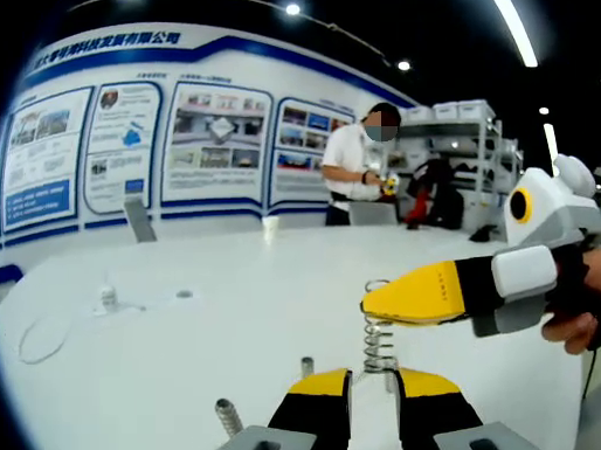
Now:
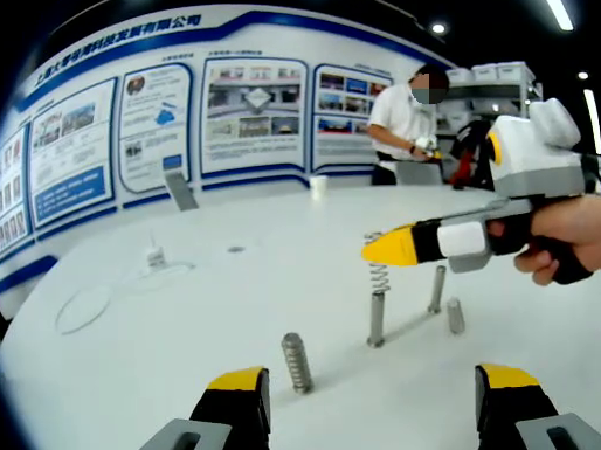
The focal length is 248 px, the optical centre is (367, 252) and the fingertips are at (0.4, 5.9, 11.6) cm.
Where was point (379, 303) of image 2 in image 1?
[309, 368]
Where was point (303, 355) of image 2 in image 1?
[236, 418]
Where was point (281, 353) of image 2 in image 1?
[216, 416]
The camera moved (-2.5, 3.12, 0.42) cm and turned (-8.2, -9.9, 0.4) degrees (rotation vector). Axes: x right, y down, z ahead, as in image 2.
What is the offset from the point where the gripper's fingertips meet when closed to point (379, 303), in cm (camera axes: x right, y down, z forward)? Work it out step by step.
Match in image 1: (309, 368)
Lens distortion: too large to triangulate
Depth by eye: about 20.9 cm
Right of the camera = (x - centre x) * depth / focal length = (379 - 367) * 20.9 / 248 = 1.0 cm
Down from the camera = (y - centre y) * depth / focal length = (303 - 252) * 20.9 / 248 = 4.3 cm
From the fingertips = (right, down, depth) - fingertips = (1.0, 4.3, 20.9) - (0.4, 5.9, 11.6) = (0.6, -1.6, 9.3) cm
If I closed now, would that point be between the fingertips? no
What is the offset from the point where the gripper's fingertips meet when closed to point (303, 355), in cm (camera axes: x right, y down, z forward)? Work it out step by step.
Match in image 1: (236, 418)
Lens distortion: too large to triangulate
Depth by eye: about 16.1 cm
Right of the camera: about -4.6 cm
Down from the camera: about 7.3 cm
From the fingertips = (right, down, depth) - fingertips = (-4.6, 7.3, 16.1) - (0.4, 5.9, 11.6) = (-5.0, 1.4, 4.5) cm
If I closed now, would that point be between the fingertips? no
